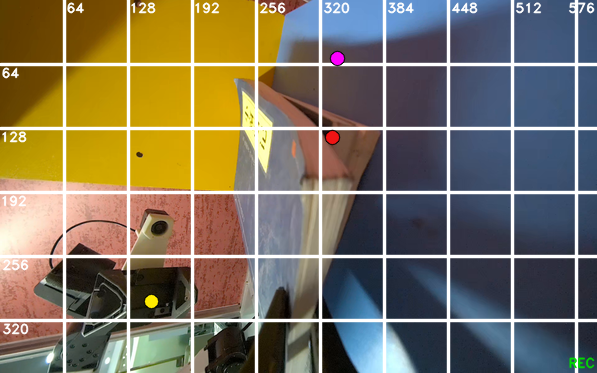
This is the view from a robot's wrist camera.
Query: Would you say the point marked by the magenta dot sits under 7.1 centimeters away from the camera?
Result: No
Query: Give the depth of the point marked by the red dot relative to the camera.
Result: Somewhere near 9.1 centimeters.
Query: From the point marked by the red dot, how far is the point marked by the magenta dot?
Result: ~6.7 centimeters
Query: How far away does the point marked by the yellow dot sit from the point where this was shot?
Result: 30.0 centimeters from the camera.
